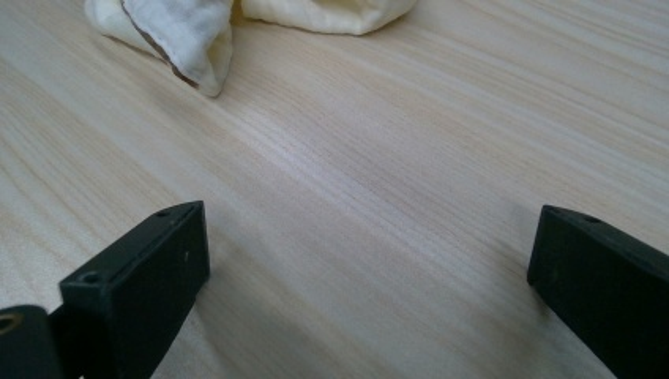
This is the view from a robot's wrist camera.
> How much distance lies between the spot at [109, 32] and the spot at [657, 152], point to point?
Options: 0.408 meters | 0.208 meters | 0.106 meters | 0.054 meters
0.208 meters
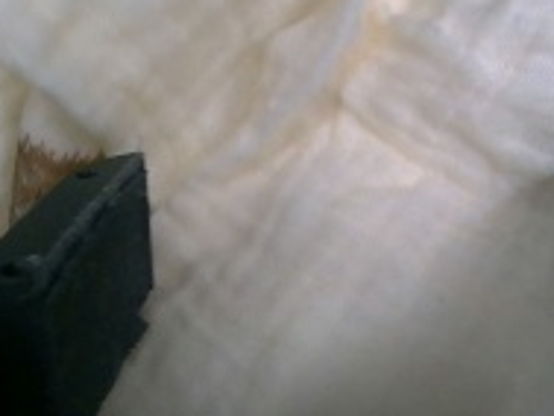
> How much distance lies between the spot at [537, 10] and the spot at [523, 186], point to point?
Options: 0.048 meters | 0.027 meters
0.027 meters
